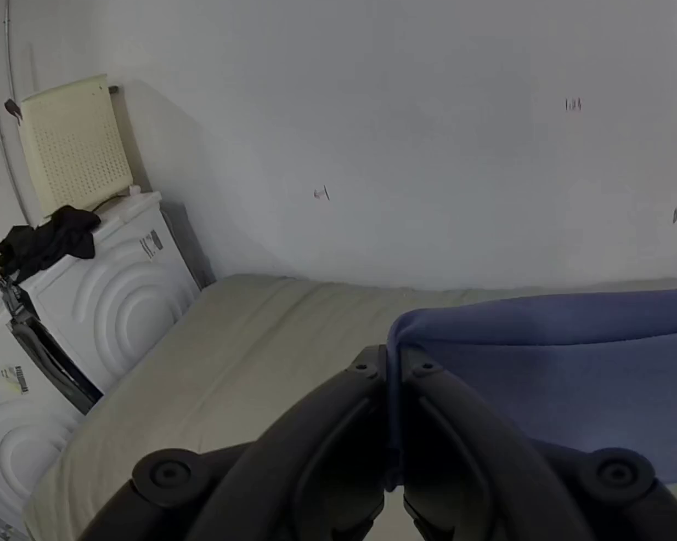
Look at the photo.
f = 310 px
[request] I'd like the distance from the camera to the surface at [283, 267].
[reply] 109.1 cm
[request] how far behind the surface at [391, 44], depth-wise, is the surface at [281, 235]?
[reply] 47.0 cm
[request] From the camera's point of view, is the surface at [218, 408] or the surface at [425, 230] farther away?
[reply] the surface at [425, 230]
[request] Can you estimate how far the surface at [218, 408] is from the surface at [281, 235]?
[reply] 56.7 cm
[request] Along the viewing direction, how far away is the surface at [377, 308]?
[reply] 81.1 cm
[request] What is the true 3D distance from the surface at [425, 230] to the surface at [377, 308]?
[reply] 23.9 cm
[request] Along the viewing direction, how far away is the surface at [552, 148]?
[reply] 52.9 cm
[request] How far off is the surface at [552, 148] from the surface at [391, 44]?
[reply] 42.9 cm
